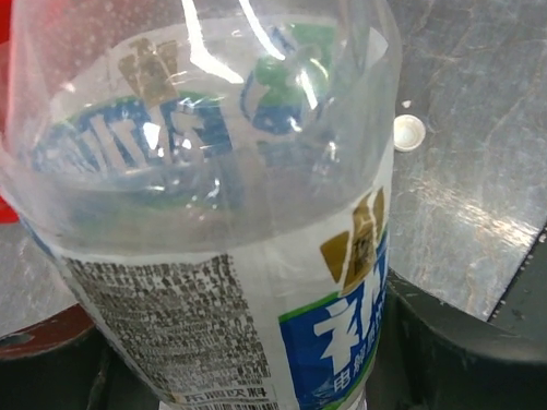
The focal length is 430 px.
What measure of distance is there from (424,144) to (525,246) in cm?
12.0

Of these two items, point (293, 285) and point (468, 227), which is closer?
point (293, 285)

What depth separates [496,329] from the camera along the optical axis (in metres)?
0.079

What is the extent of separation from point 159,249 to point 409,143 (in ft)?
1.169

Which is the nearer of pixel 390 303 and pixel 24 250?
pixel 390 303

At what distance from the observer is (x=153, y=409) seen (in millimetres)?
117

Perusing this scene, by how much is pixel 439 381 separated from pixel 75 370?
0.061m

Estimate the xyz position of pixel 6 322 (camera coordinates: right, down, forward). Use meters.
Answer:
(-0.285, 0.125, 0.450)

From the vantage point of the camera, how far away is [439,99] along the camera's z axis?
1.264ft

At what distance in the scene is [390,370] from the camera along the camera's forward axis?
101mm

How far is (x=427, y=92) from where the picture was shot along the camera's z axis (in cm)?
38.8

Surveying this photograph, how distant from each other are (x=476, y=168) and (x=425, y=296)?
1.028 feet

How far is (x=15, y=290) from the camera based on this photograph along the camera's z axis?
0.452 m

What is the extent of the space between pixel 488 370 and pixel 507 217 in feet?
1.155

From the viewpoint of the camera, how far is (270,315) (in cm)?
5.2

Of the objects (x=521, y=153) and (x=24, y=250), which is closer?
(x=521, y=153)

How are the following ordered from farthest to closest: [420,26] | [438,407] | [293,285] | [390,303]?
1. [420,26]
2. [390,303]
3. [438,407]
4. [293,285]

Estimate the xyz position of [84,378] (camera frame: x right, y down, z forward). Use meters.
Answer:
(-0.033, 0.031, 0.075)

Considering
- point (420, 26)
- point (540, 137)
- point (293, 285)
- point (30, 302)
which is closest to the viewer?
point (293, 285)

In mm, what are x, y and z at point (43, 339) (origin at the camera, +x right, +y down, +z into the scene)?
(-41, 24, 76)

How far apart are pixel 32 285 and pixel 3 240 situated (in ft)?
0.204

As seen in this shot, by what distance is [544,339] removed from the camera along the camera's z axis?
34.4 centimetres

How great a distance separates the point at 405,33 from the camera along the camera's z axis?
0.399m
